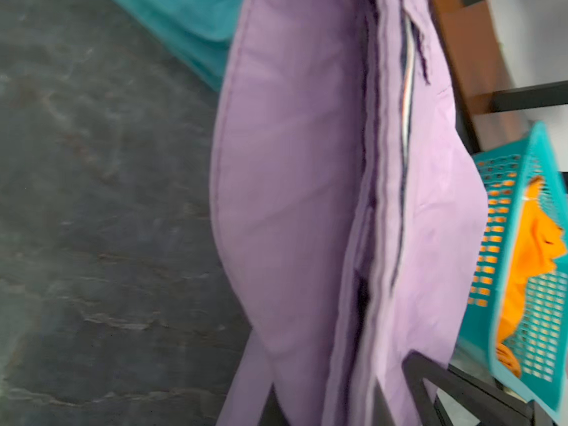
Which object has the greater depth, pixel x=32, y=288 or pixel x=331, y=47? Pixel x=32, y=288
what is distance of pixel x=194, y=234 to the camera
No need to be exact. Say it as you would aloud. Nine inches
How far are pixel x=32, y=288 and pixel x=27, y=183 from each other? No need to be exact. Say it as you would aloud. Two inches
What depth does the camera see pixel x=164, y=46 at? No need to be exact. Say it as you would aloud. Eight inches
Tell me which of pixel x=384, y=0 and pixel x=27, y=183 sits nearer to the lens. Pixel x=384, y=0
